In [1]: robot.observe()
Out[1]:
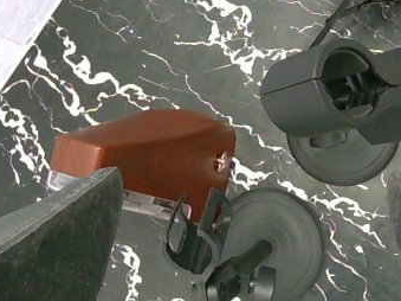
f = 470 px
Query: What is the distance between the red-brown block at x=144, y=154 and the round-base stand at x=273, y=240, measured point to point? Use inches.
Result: 7 inches
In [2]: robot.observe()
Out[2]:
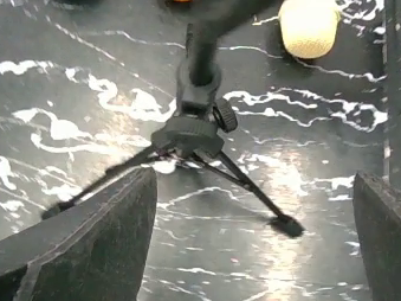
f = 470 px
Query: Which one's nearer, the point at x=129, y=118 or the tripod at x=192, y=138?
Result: The tripod at x=192, y=138
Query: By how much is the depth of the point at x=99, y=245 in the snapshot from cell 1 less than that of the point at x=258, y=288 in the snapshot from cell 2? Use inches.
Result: 8 inches
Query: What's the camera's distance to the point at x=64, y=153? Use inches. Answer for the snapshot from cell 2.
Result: 14 inches
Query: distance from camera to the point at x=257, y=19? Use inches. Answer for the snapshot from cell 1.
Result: 19 inches
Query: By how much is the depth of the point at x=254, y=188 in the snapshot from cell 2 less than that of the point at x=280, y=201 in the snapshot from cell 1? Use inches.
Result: 4 inches
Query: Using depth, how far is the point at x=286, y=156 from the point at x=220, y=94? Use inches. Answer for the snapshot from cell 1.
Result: 4 inches
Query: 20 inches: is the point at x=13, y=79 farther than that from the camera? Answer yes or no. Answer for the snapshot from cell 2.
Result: No
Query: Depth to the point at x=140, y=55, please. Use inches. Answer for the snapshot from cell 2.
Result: 15 inches
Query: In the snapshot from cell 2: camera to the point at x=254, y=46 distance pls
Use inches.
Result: 15 inches
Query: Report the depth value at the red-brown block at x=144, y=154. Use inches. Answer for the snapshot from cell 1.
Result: 14 inches
